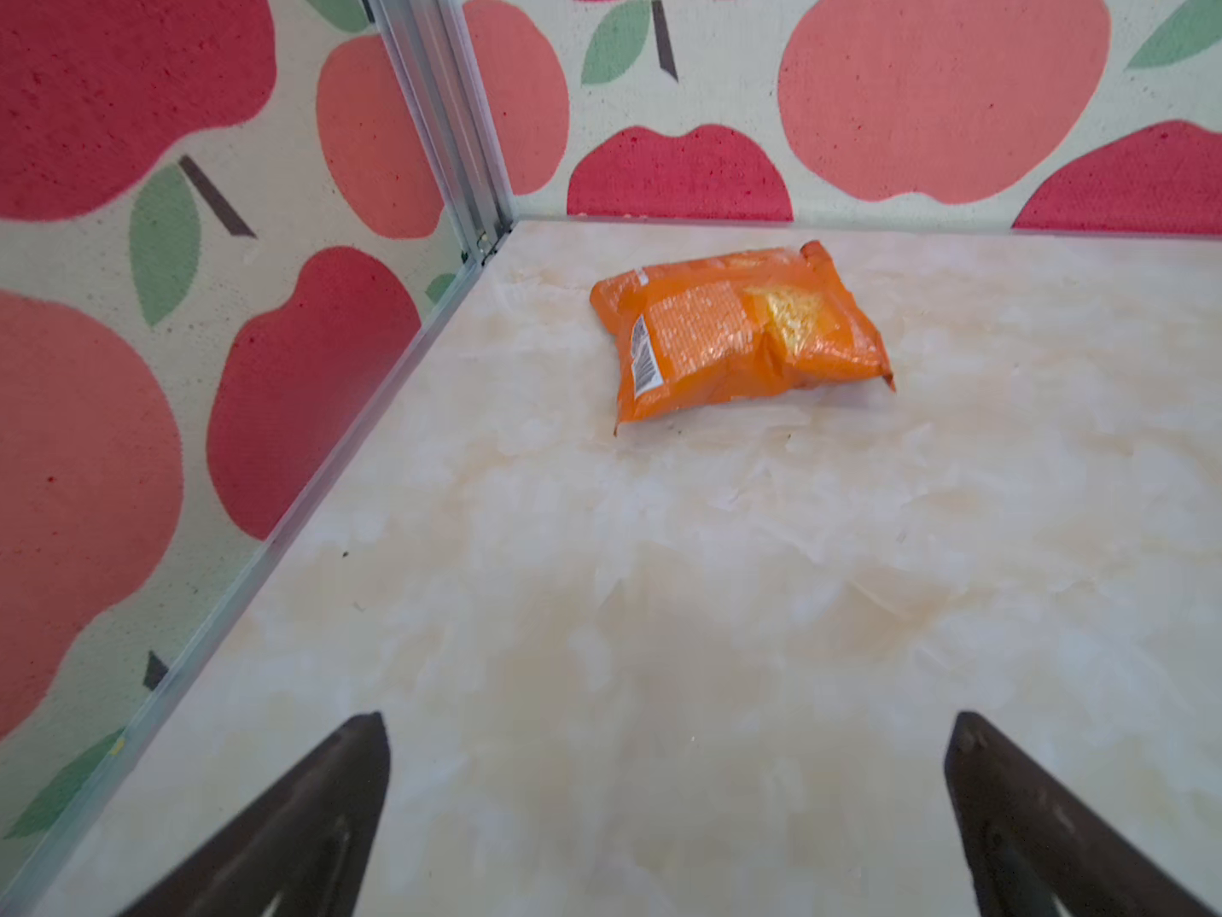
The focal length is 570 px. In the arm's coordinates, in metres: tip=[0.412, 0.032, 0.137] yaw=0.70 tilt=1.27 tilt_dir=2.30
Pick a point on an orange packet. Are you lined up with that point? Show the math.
Orange packet: pixel (742, 338)
Where the gripper would land if lowered straight down: (702, 880)
Error right in the picture ≈ 0.032 m
Error up in the picture ≈ 0.174 m
Picture right, in the arm's axes = (cos(yaw), sin(yaw)) = (cos(0.70), sin(0.70)) = (0.765, 0.644)
Picture up, in the arm's axes = (-sin(yaw), cos(yaw)) = (-0.644, 0.765)
Move = error right * picture right + error up * picture up = 0.032 * (0.765, 0.644) + 0.174 * (-0.644, 0.765) = (-0.088, 0.154) m
Goal = tip + move = (0.412, 0.032) + (-0.088, 0.154) = (0.324, 0.186) m
Length of the move = sqrt((-0.088)^2 + 0.154^2) = 0.177 m
Lined up (within 0.02 m)? 0.177 >= 0.02, so no
